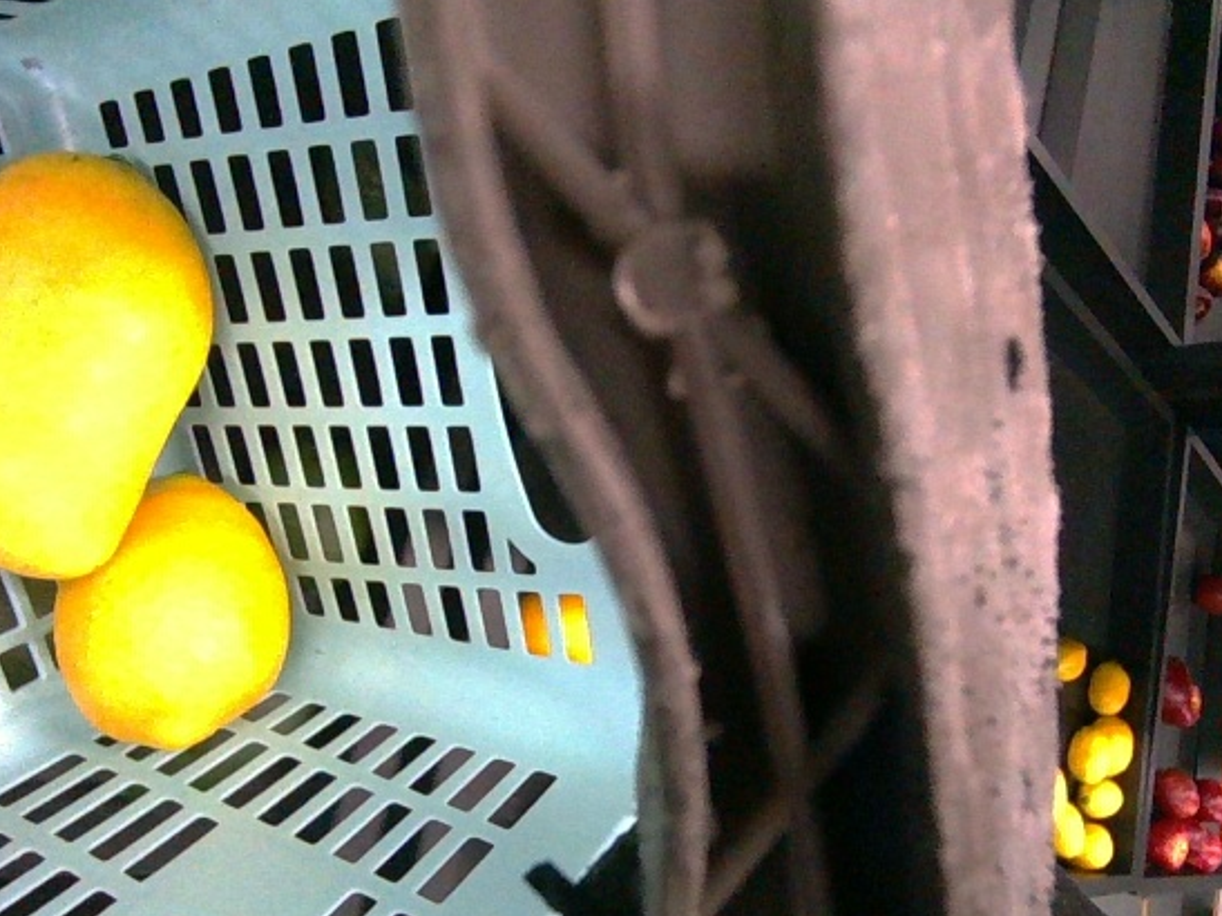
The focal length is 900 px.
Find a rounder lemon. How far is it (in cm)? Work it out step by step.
Position in the image: (173, 615)
Opposite edges: (109, 561), (261, 699)
Size in pixels = √((261 - 109)² + (699 - 561)²) = 205 px
Physical size ≈ 6.0 cm
Distance from the camera = focal length · physical size / size in pixels = 900 · 6.0 / 205 = 26.3 cm
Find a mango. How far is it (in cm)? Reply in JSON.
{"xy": [83, 358], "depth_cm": 21.9}
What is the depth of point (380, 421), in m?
0.268
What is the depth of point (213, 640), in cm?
25.8
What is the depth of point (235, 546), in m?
0.271
